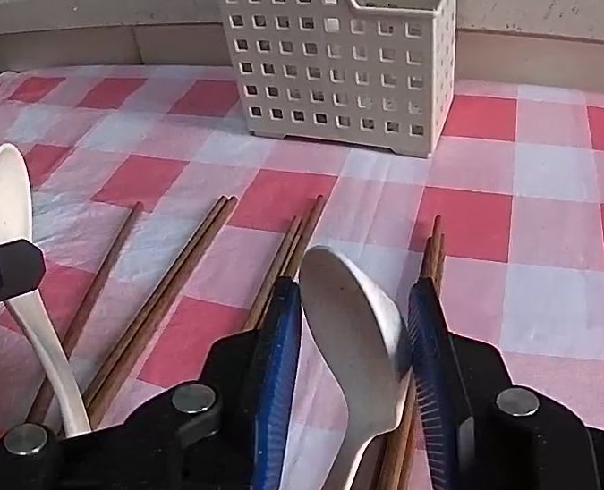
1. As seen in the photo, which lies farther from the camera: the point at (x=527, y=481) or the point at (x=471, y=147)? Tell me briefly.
My answer is the point at (x=471, y=147).
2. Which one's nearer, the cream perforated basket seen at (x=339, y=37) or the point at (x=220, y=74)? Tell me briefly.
Closer: the cream perforated basket seen at (x=339, y=37)
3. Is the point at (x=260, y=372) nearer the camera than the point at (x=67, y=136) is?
Yes
